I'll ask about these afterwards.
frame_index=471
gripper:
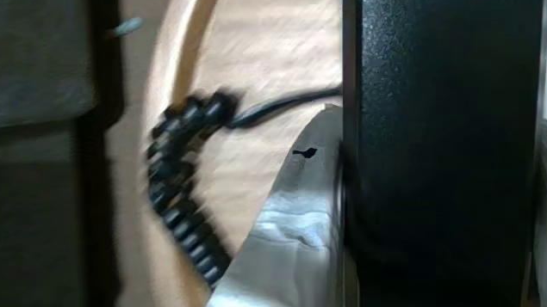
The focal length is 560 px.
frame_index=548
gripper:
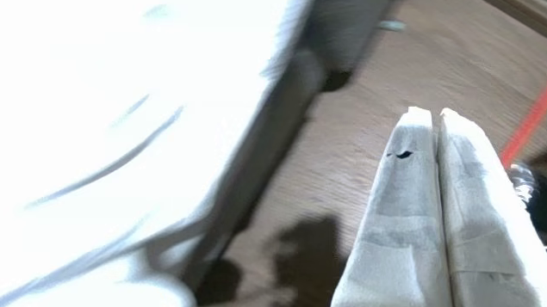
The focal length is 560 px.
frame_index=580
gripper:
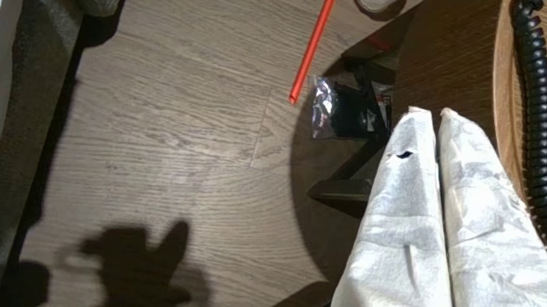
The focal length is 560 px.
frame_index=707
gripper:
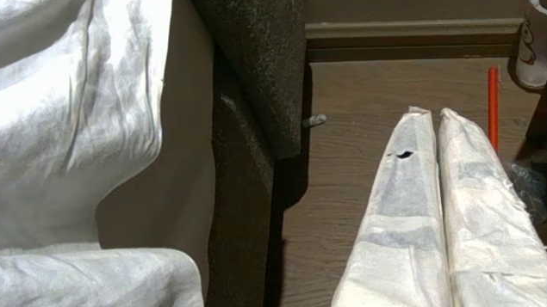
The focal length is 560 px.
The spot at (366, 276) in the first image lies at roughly twelve centimetres from the camera.
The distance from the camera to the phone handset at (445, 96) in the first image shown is eleven centimetres.
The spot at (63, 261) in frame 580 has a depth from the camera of eighty-five centimetres.
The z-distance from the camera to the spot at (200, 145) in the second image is thirty-six centimetres.
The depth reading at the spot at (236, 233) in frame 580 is ninety centimetres.
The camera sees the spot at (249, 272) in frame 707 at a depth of sixty centimetres.
